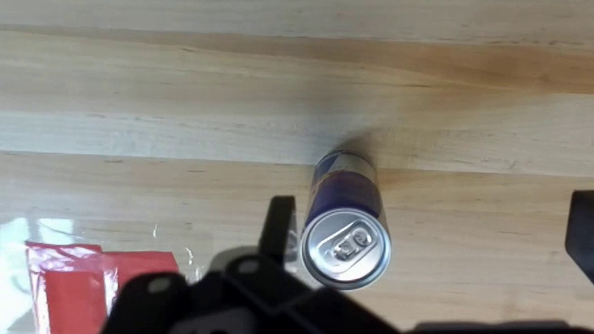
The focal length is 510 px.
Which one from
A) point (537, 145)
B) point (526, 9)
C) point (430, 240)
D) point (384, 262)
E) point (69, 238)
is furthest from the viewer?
point (69, 238)

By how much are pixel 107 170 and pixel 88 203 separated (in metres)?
0.04

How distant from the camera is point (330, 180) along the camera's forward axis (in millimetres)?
329

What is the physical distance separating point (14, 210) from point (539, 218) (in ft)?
1.44

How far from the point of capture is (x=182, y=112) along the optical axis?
1.350 ft

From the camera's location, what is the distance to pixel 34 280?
464 millimetres

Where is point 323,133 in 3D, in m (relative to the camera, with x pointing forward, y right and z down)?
(0.405, 0.022, -0.027)

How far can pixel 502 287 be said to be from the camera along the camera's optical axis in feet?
1.40

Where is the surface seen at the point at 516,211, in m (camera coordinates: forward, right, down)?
(0.407, 0.181, 0.036)

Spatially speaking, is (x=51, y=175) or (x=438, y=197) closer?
(x=438, y=197)

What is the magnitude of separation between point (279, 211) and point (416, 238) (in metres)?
0.30

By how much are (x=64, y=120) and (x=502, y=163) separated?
1.154 feet

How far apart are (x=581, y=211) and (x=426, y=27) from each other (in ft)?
0.84

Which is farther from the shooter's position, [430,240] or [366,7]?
[430,240]

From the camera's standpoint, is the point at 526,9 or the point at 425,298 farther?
the point at 425,298

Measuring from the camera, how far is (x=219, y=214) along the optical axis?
0.43 metres

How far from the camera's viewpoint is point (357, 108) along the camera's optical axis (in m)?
0.40

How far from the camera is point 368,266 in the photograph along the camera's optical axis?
29.2 cm

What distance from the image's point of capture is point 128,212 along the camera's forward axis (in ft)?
1.44

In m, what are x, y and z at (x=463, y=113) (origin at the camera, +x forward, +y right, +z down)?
(0.390, 0.131, -0.042)

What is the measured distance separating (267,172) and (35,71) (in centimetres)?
19.6

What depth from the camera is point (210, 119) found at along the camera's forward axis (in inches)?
16.18

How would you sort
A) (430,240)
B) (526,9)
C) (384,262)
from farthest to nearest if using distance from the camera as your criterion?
1. (430,240)
2. (526,9)
3. (384,262)
